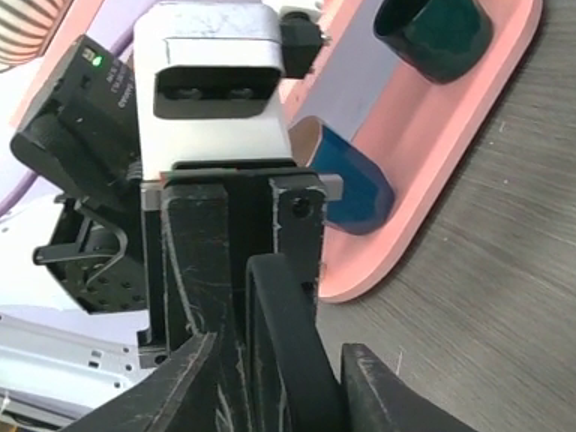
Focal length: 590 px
the case seen at column 314, row 404 sideways correction (inches; use signs: + is right)	0.3
